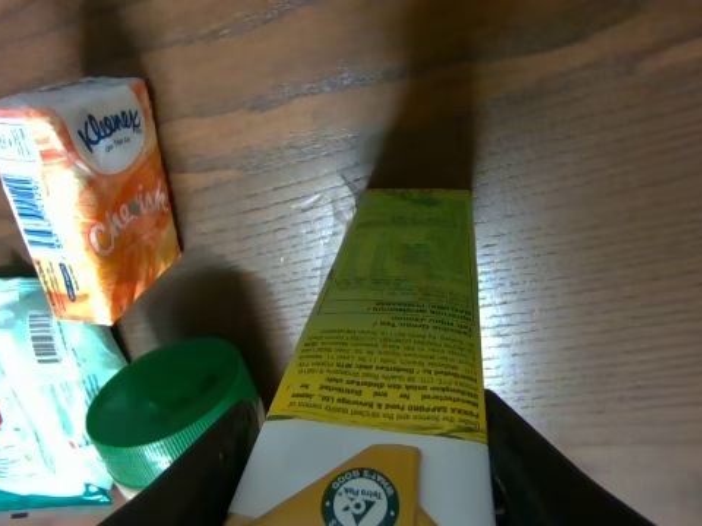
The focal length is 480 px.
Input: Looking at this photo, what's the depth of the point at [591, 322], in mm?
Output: 185 mm
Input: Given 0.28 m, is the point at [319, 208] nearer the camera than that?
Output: yep
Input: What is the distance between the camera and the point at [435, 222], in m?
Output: 0.141 m
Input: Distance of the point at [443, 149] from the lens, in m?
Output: 0.163 m
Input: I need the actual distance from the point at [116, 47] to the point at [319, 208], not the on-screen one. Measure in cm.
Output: 9.1 cm
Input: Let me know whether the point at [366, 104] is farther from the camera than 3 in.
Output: yep
